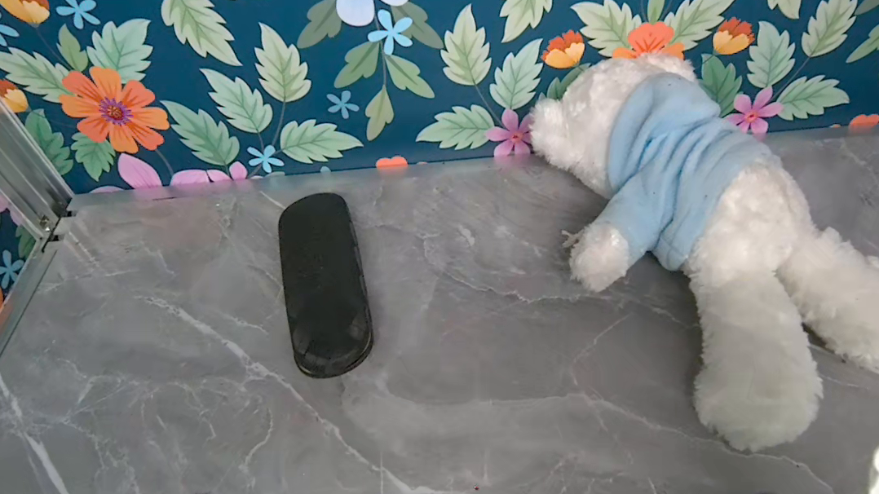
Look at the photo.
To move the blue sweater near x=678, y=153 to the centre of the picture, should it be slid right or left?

left

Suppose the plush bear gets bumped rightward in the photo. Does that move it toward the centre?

no

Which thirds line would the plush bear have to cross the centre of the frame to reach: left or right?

left

